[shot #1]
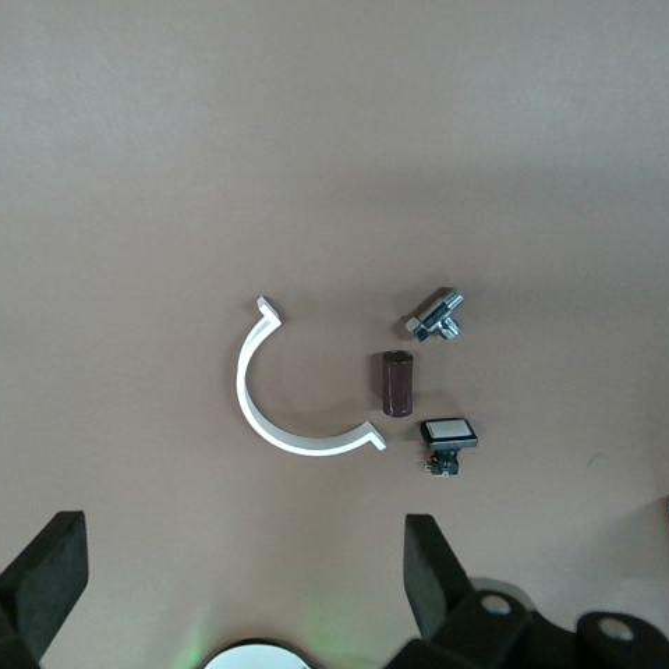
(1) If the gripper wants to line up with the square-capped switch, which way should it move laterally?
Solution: Right.
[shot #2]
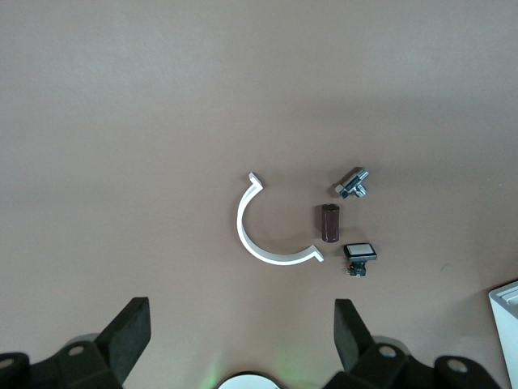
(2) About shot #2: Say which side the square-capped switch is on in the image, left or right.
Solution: Right.
